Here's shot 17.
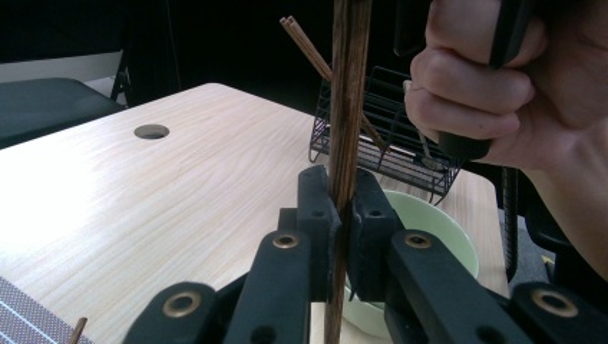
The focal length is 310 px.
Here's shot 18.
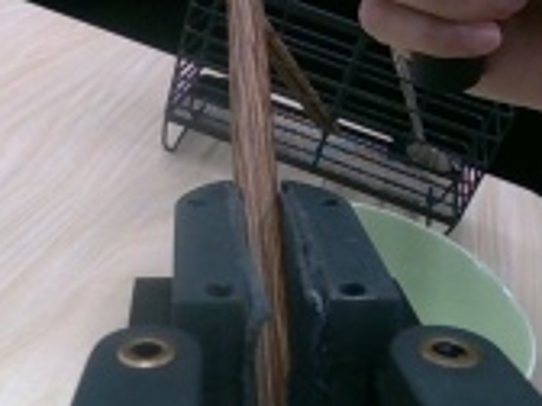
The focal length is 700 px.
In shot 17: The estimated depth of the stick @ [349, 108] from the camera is 3 in.
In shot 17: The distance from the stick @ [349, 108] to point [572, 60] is 4 in.
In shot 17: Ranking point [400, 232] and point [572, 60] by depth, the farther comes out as point [572, 60].
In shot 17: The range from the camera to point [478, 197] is 19 in.
